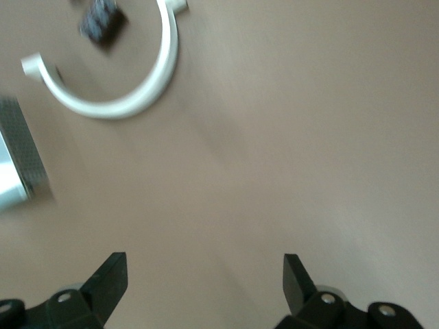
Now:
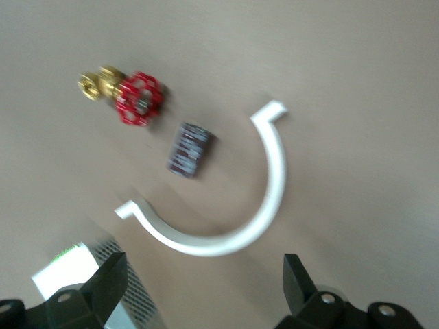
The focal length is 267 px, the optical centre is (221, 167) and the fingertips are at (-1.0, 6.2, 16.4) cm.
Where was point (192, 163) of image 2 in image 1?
[100, 30]
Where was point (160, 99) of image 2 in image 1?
out of view
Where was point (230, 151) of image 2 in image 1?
[137, 32]
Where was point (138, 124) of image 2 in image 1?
out of view
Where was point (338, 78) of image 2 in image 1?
out of view
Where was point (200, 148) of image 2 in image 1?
[109, 18]
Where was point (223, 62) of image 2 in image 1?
out of view
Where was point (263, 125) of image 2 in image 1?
[162, 7]
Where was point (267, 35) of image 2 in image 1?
out of view
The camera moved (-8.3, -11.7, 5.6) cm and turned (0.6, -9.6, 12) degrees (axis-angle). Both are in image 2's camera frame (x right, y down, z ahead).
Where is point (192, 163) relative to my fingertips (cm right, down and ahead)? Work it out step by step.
Match in image 1: (100, 30)
Lens distortion: small
With the camera's turn undone = (100, 30) rotated by (-0.6, 9.6, -12) degrees = (128, 64)
Shift in y = 64 - 163 = -99 px
Pixels from centre = 64 - 167 = -103 px
Depth = (focal length × move down - pixels from centre × move ahead) / shift = (267 × (-11.7) - (-103) × 5.6) / (-99) = (-3123.9 - (-576.8)) / (-99) = -2547.1 / (-99) = 25.7 cm
Right of the camera = (x - centre x) × depth / focal length = (192 - 221) × 25.7 / 267 = -2.8 cm
Down from the camera = (y - centre y) × depth / focal length = (163 - 167) × 25.7 / 267 = -0.4 cm
From the fingertips = (right, down, depth) - fingertips = (-2.8, -0.4, 25.7) - (-1.0, 6.2, 16.4) = (-1.8, -6.6, 9.3) cm
Is that point where the fingertips would close? no
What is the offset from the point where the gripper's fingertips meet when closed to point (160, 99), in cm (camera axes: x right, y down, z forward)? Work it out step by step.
Match in image 1: out of view, so can't triangulate
Depth by eye ≈ 26.5 cm
Right of the camera = (x - centre x) × depth / focal length = (160 - 221) × 26.5 / 267 = -6.1 cm
Down from the camera = (y - centre y) × depth / focal length = (99 - 167) × 26.5 / 267 = -6.7 cm
From the fingertips = (right, down, depth) - fingertips = (-6.1, -6.7, 26.5) - (-1.0, 6.2, 16.4) = (-5.1, -12.9, 10.1) cm
Is that point where the fingertips would close? no
